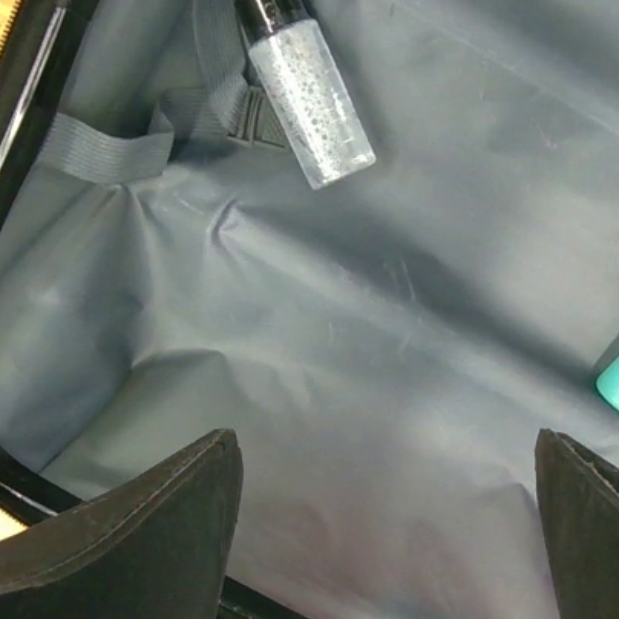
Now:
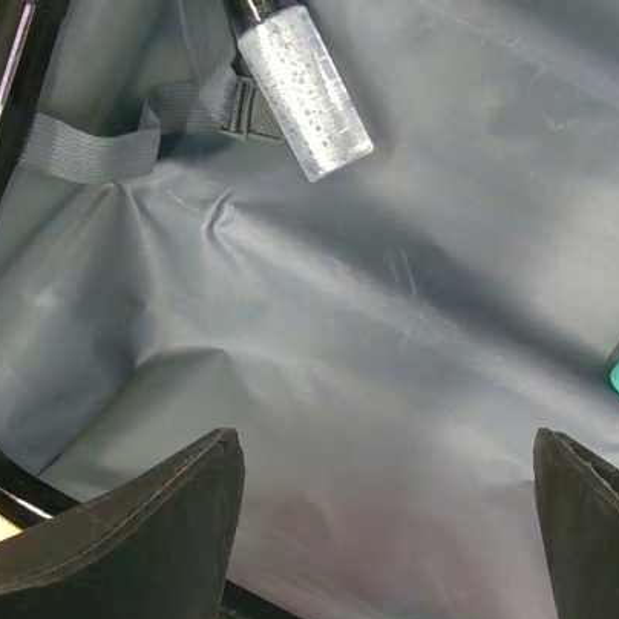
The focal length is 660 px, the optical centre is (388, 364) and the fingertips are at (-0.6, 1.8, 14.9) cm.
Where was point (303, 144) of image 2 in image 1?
[308, 152]
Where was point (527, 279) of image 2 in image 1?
[519, 289]
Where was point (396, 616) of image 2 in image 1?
[392, 613]
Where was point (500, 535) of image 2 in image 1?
[491, 536]
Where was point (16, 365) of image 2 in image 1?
[18, 362]
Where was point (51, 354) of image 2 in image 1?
[53, 352]
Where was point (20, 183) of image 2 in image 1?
[36, 180]
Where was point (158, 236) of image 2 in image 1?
[161, 238]
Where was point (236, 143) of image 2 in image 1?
[242, 149]
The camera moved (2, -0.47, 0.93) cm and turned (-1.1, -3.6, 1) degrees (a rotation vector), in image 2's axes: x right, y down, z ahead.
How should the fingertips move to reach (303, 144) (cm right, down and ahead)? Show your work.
Match in image 1: (308, 152)
Lens distortion: small
Without the rotation = (308, 152) rotated by (1.1, 3.6, -1) degrees = (346, 140)
Disparity in x = 346 - 303 = 43 px
Pixels from centre = 346 - 388 = -42 px
Depth = (focal length * move right - pixels from centre * move ahead) / disparity = (660 * 2 - (-42) * 0.93) / 43 = (1320 - (-39.06)) / 43 = 1359.06 / 43 = 31.6 cm
Right of the camera = (x - centre x) * depth / focal length = (303 - 388) * 31.6 / 660 = -4.1 cm
Down from the camera = (y - centre y) * depth / focal length = (144 - 364) * 31.6 / 660 = -10.5 cm
Offset = (right, down, depth) - fingertips = (-4.1, -10.5, 31.6) - (-0.6, 1.8, 14.9) = (-3.5, -12.3, 16.7) cm
Between the fingers? no
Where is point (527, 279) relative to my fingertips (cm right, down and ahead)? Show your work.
Match in image 1: (519, 289)
Lens distortion: small
Without the rotation = (519, 289) rotated by (1.1, 3.6, -1) degrees = (562, 272)
Disparity in x = 562 - 527 = 35 px
Pixels from centre = 562 - 388 = 174 px
Depth = (focal length * move right - pixels from centre * move ahead) / disparity = (660 * 2 - 174 * 0.93) / 35 = (1320 - 161.82) / 35 = 1158.18 / 35 = 33.1 cm
Right of the camera = (x - centre x) * depth / focal length = (527 - 388) * 33.1 / 660 = 7.0 cm
Down from the camera = (y - centre y) * depth / focal length = (279 - 364) * 33.1 / 660 = -4.3 cm
Offset = (right, down, depth) - fingertips = (7.0, -4.3, 33.1) - (-0.6, 1.8, 14.9) = (7.6, -6.1, 18.2) cm
Between the fingers? no
